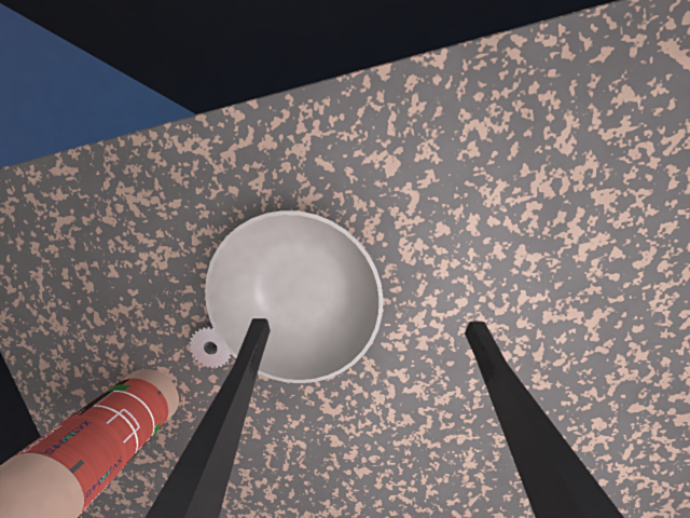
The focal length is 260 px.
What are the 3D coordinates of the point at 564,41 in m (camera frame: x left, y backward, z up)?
(-0.162, -0.191, 0.160)

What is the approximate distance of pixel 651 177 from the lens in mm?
203

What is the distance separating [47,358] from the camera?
0.905 ft

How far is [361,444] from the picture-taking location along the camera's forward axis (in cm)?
26.8

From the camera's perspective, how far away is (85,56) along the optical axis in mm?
948

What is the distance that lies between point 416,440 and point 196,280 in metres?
0.27

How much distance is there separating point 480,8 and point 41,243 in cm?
84.3

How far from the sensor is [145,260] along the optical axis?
24.7 centimetres

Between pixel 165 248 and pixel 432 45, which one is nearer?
pixel 165 248

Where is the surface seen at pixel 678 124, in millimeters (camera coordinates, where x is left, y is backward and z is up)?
(-252, -195, 101)

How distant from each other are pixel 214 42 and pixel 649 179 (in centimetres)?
66.9

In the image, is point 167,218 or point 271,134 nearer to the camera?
point 271,134

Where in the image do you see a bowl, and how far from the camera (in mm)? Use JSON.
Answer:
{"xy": [295, 295], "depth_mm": 238}

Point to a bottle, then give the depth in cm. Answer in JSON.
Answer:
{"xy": [86, 449], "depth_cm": 19.0}

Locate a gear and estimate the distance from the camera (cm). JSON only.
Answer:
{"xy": [208, 349], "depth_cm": 24.9}

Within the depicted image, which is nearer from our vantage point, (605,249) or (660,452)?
(605,249)

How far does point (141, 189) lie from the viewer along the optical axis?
0.767ft

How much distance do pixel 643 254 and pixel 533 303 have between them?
9.3cm

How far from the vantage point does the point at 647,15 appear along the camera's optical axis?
0.18 meters

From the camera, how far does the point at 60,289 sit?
259 millimetres
